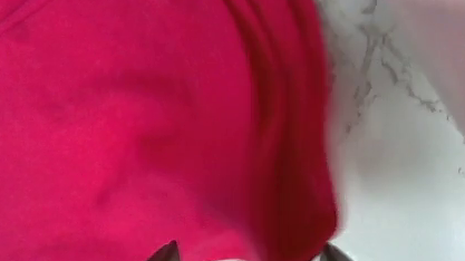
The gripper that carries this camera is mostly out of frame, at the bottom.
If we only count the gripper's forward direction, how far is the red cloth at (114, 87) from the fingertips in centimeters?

roughly 6.1 cm

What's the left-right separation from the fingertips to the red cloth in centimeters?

left 5.2 cm

